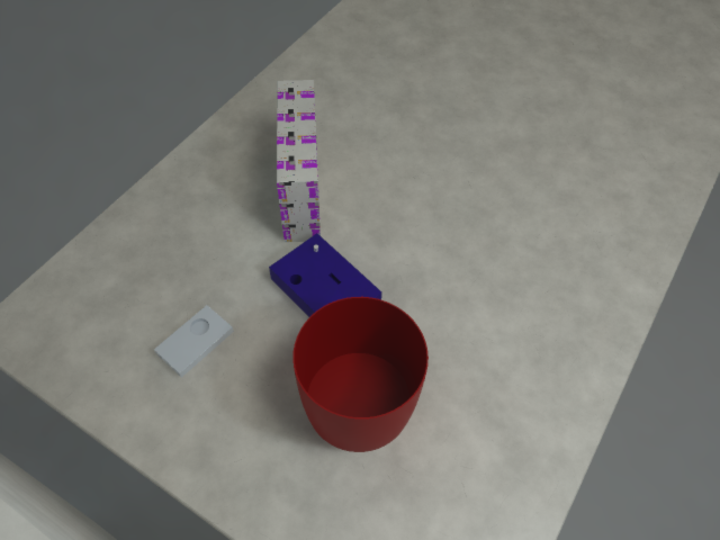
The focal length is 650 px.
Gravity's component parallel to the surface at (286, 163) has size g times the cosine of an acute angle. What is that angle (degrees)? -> 90 degrees
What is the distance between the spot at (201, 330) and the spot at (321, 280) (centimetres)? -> 21.6 centimeters
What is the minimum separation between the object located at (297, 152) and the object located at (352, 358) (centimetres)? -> 22.8 centimeters
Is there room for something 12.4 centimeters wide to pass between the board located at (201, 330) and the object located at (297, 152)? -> yes
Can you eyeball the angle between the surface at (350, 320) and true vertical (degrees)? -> 2 degrees
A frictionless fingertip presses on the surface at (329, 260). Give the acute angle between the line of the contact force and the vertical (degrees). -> 0 degrees
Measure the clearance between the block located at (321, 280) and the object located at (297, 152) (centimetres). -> 1.1 centimeters
